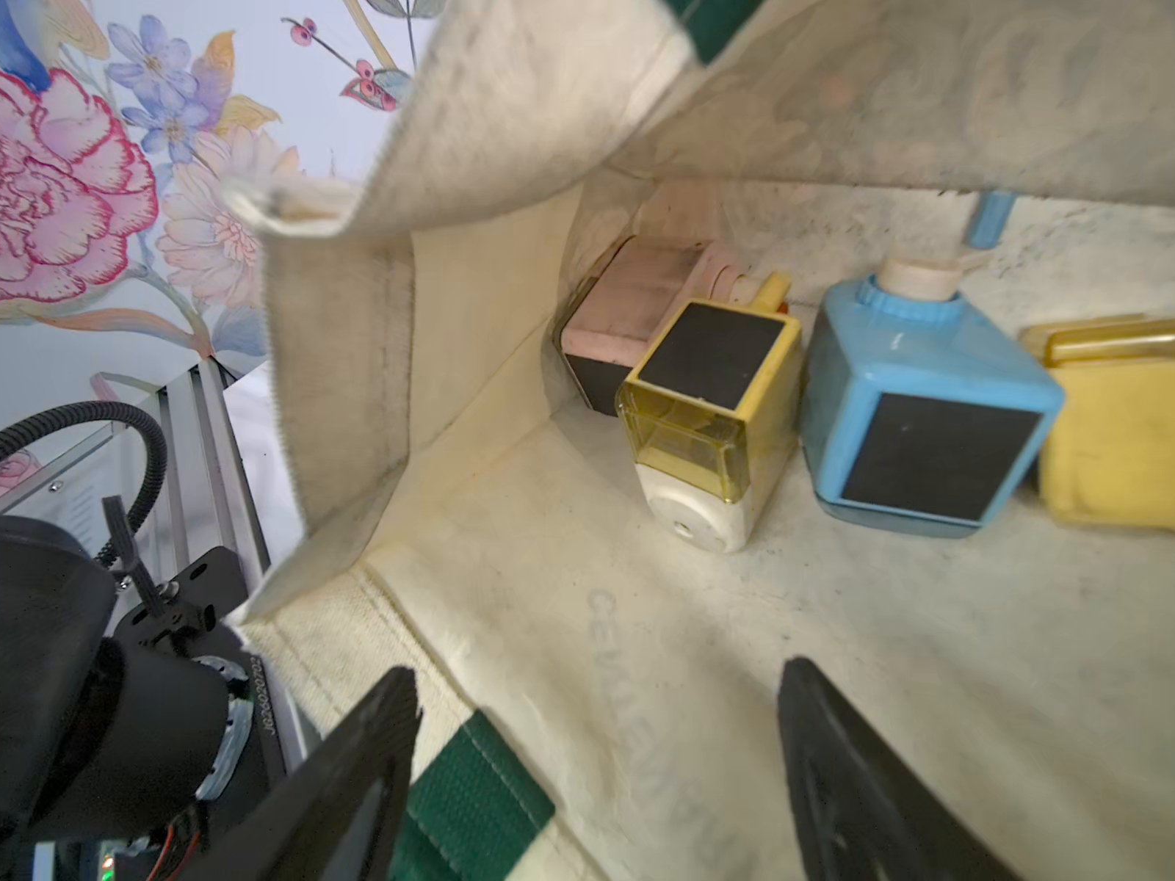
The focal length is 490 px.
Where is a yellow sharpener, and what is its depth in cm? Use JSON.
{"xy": [704, 412], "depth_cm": 16.6}
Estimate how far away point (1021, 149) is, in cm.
17.0
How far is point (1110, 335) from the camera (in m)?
0.156
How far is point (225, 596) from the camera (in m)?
0.276
